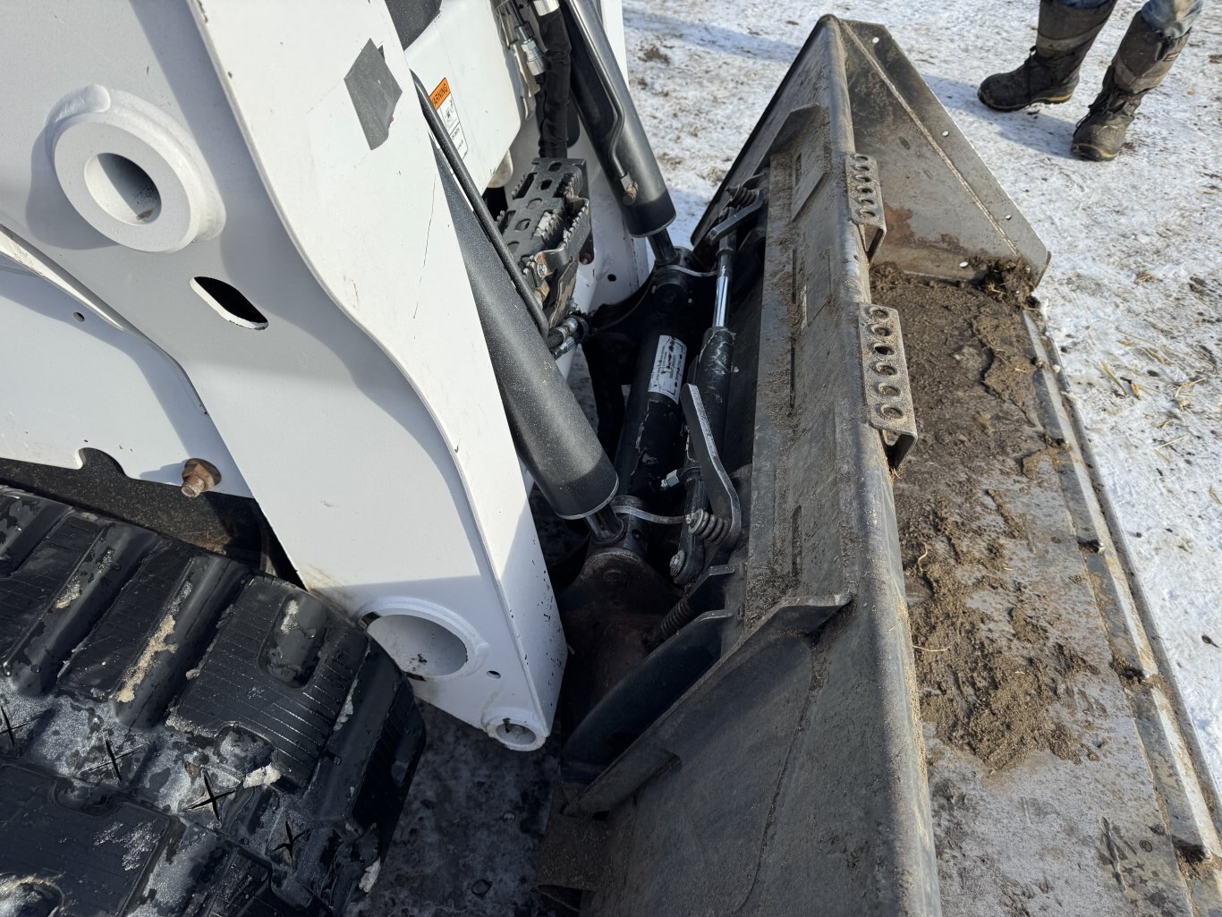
Query: The point at (6, 565) is it farther from camera than the work boot at (1124, 89)? Format: JSON
Result: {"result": false}
Query: Of the point at (1092, 671) and the point at (18, 523), which is a longer way from the camera? Format: JSON
Result: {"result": "point at (1092, 671)"}
Query: Next, the distance between the point at (18, 523) and the work boot at (1124, 89). (Unit: meters) Format: JSON
Result: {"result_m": 2.064}
Query: Is the point at (100, 594) less than 1.7 meters out from the lens? Format: JSON
Result: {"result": true}
